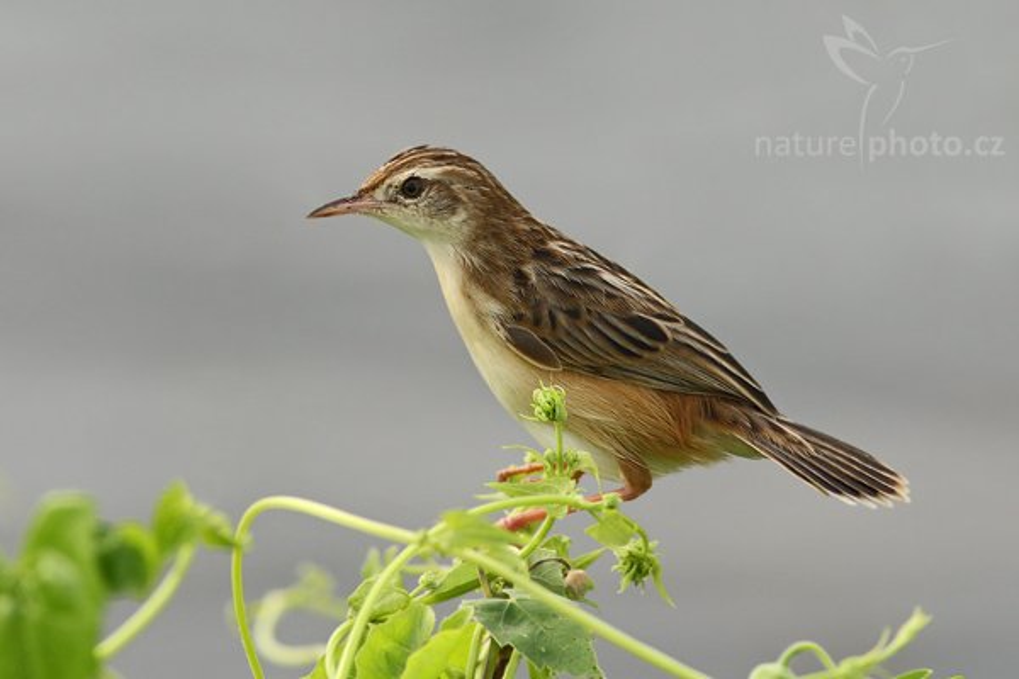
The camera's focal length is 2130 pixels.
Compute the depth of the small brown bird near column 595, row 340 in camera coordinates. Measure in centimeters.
31.8 centimetres.
